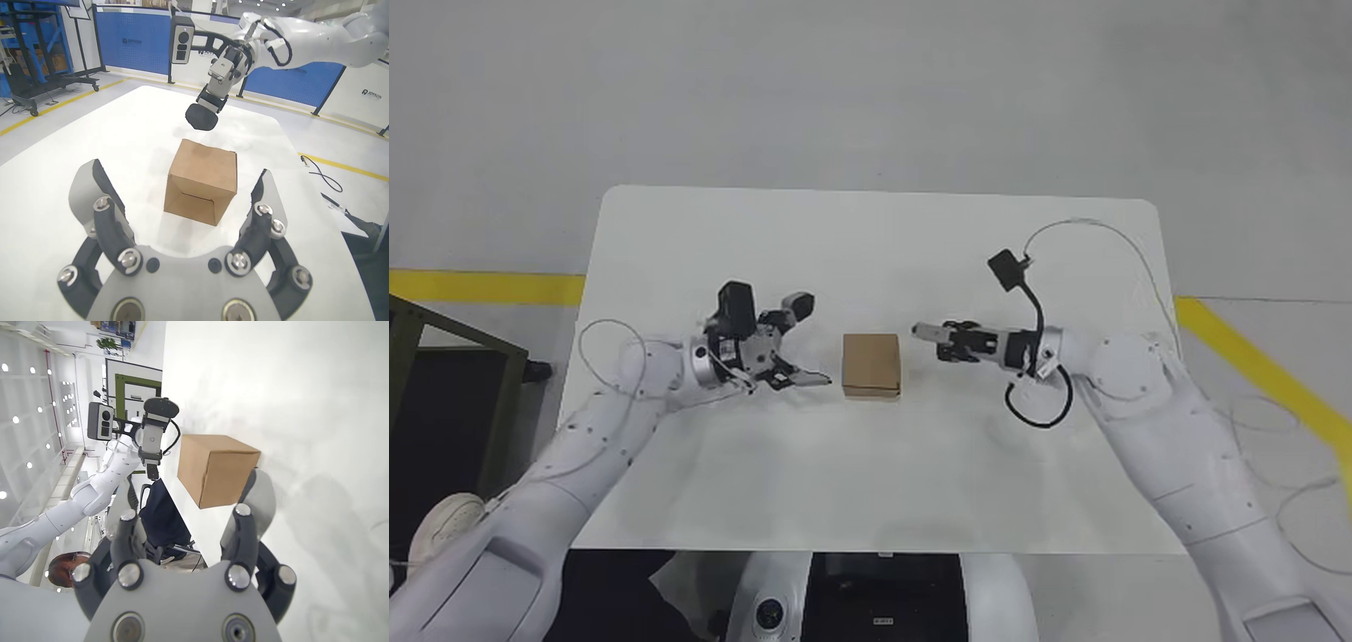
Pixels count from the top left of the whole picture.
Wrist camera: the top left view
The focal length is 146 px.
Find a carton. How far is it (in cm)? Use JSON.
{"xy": [202, 179], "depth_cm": 16.3}
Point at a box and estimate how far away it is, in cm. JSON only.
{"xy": [180, 179], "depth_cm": 16.3}
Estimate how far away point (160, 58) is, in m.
2.706
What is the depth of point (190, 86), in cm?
294.0
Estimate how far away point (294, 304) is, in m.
0.054
